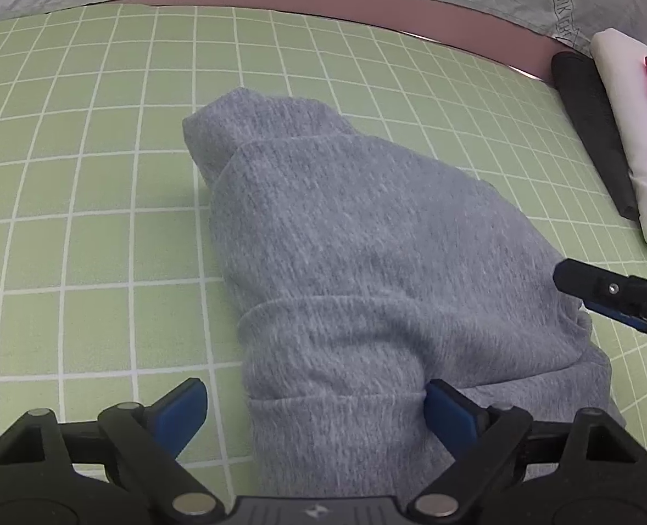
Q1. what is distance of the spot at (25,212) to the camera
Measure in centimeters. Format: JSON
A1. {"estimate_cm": 18.7}

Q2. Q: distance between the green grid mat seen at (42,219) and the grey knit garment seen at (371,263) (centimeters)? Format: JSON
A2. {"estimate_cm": 18.2}

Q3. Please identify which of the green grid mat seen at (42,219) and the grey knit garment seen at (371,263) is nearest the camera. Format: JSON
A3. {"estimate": "grey knit garment"}

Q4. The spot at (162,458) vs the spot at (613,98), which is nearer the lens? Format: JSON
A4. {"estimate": "spot at (162,458)"}

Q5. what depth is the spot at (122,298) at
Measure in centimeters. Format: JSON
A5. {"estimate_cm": 18.3}

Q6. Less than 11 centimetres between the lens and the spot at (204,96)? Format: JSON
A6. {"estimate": false}

